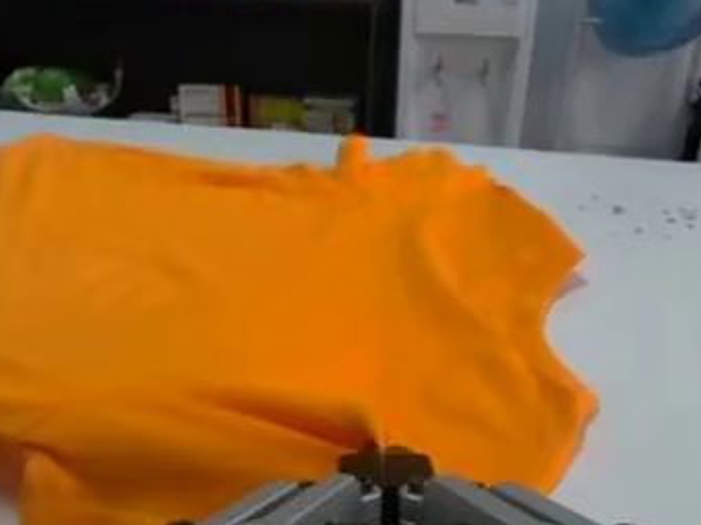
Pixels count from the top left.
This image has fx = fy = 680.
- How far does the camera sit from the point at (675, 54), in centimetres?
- Maybe 183.9 centimetres.
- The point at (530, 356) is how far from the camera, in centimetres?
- I'd estimate 35.1 centimetres.
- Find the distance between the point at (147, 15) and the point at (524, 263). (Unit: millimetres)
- Approximately 1859 millimetres.
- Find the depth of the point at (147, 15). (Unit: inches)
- About 79.3 inches.
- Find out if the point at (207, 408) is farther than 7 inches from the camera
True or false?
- true
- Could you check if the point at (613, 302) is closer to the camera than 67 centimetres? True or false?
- true
